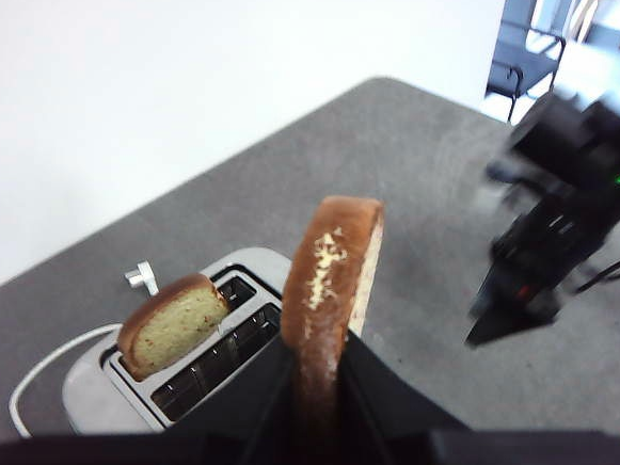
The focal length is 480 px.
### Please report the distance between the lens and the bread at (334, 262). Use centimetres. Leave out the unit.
10.7

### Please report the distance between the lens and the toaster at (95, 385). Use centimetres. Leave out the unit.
43.2

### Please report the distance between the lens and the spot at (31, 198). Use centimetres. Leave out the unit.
74.2

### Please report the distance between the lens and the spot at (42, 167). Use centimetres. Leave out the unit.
73.3

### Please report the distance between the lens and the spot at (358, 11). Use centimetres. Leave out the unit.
107.3

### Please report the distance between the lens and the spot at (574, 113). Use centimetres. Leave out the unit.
38.7

